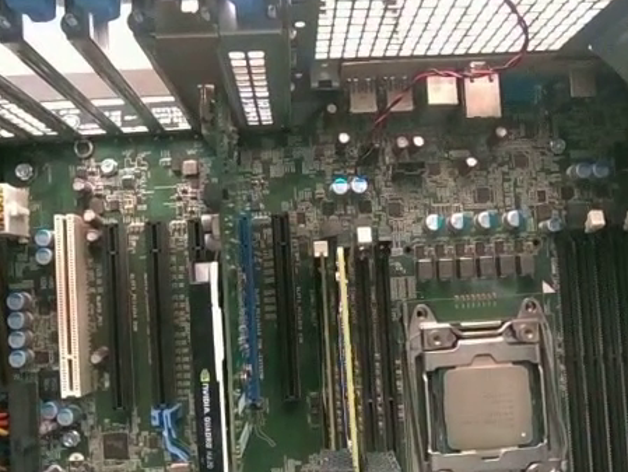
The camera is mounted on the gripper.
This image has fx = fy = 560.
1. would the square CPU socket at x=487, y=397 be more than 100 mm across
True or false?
false
